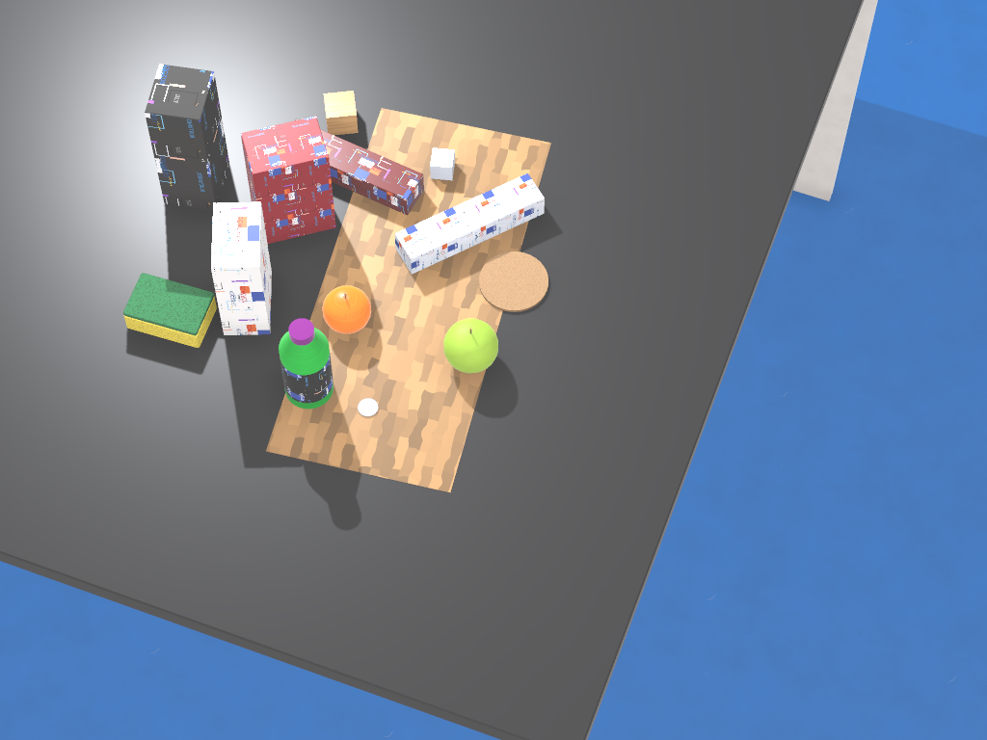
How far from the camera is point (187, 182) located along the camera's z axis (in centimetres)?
289.4

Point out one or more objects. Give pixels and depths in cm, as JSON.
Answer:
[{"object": "box", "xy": [187, 136], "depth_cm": 280.3}]

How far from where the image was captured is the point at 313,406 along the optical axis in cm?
279.4

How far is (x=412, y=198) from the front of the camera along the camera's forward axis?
2.92 metres

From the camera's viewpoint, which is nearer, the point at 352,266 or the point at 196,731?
the point at 352,266

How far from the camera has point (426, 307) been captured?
2.87 metres

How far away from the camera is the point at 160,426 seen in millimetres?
2786

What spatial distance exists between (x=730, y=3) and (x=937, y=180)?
74.6 centimetres

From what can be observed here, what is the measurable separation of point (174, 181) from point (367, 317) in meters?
0.31

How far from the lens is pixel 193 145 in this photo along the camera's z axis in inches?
110.93

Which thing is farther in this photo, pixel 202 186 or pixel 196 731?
pixel 196 731

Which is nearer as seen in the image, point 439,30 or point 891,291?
point 439,30

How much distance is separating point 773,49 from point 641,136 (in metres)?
0.23

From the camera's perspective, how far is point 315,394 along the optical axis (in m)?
2.77

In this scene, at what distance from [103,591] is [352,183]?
24.67 inches

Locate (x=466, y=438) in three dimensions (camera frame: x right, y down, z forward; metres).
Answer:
(-0.033, 0.084, 2.779)

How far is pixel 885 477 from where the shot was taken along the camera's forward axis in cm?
344.6

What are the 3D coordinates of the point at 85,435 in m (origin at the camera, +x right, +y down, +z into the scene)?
(-0.497, 0.079, 2.780)
